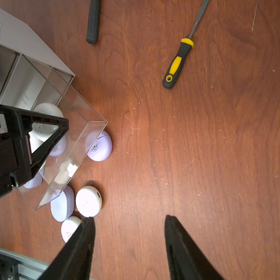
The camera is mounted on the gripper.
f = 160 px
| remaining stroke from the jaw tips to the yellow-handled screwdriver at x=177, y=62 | 6 in |
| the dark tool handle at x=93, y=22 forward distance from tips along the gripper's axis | 9 in |
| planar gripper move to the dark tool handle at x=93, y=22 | left 2 in / up 5 in |
